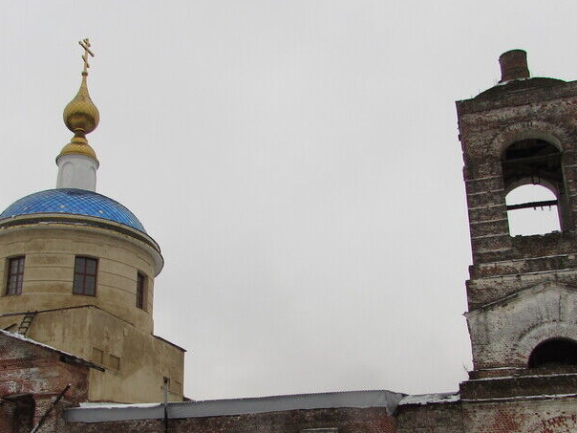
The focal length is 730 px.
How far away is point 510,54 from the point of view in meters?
20.5

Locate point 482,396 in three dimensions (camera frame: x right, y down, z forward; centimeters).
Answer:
(417, 388, 1572)

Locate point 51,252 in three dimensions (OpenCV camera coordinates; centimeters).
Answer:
(-713, 109, 2141)

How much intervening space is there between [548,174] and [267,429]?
1012 cm

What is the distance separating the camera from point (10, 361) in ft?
57.9

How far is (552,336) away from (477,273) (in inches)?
86.4

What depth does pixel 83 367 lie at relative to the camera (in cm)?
1804

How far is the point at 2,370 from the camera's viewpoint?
17645 mm

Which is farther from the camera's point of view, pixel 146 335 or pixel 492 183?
pixel 146 335

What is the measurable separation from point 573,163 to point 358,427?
8332 mm

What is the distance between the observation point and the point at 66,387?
56.1ft

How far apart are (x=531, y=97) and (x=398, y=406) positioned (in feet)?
28.1

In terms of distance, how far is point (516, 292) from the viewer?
16988mm

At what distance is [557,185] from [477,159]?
2597mm

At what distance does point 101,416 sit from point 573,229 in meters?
11.9

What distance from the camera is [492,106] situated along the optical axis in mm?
19247

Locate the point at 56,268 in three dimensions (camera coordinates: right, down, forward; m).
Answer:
(-6.91, 1.53, 21.21)

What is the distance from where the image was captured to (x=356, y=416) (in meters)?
15.2

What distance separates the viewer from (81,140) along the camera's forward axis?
24.9 m

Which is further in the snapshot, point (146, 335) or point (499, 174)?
point (146, 335)
